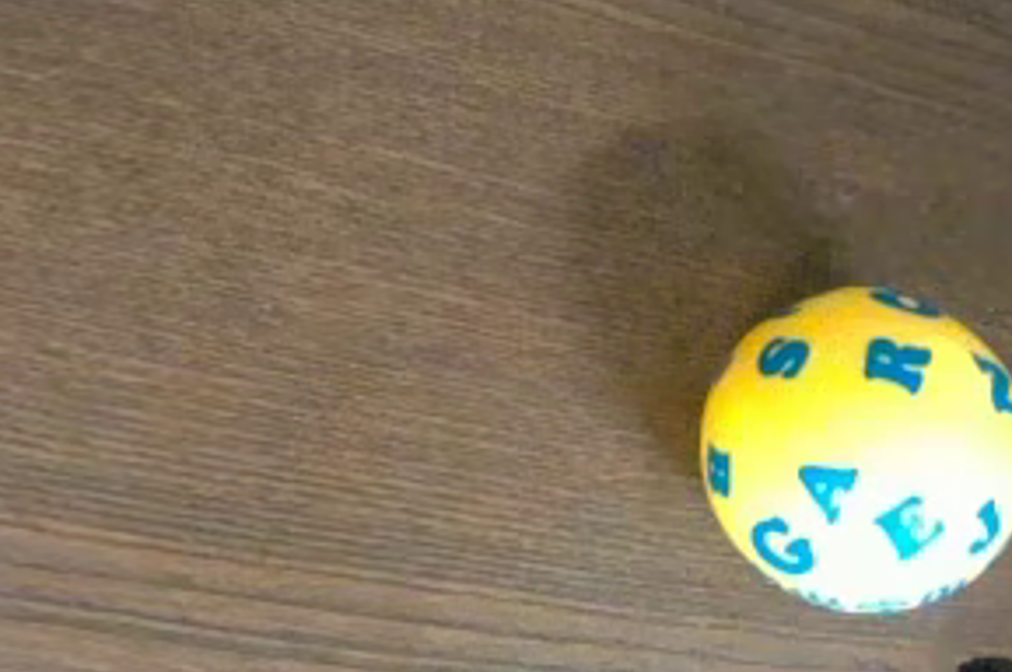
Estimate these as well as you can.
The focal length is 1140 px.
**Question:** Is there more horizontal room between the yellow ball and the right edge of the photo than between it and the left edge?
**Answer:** No.

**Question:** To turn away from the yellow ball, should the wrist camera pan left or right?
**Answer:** Left.

